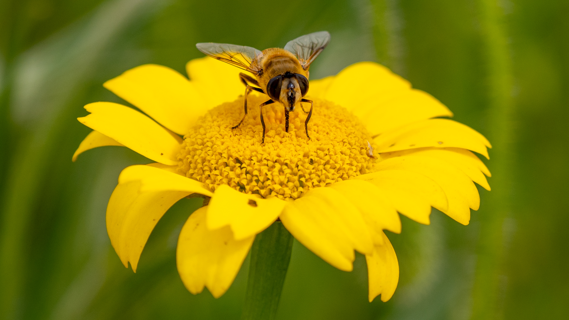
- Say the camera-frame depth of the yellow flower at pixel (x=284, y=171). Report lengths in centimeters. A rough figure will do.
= 6
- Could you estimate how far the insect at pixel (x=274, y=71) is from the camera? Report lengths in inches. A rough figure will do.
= 3
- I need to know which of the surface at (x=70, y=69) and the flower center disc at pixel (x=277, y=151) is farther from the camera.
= surface at (x=70, y=69)
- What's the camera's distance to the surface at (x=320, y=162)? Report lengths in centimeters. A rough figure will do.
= 7
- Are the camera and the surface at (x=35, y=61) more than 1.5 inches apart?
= Yes.
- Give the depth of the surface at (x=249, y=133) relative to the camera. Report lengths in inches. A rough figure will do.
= 3
